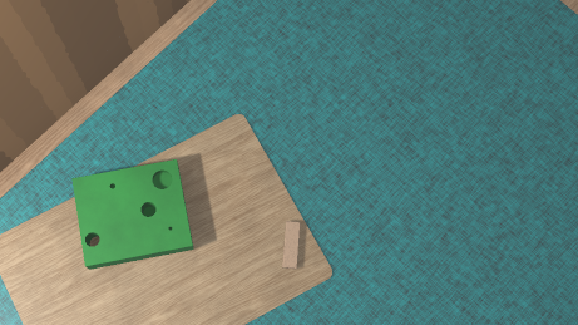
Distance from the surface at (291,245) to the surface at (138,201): 0.23 metres
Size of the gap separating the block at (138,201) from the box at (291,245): 0.13 metres
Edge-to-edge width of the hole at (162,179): 0.03 metres
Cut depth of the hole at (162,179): 0.01 metres
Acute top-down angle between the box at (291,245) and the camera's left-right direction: 86 degrees
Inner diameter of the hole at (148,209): 0.02 metres
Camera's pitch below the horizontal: 73 degrees
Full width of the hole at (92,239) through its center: 0.02 metres
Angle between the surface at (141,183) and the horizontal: 0 degrees
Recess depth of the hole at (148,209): 0.03 metres
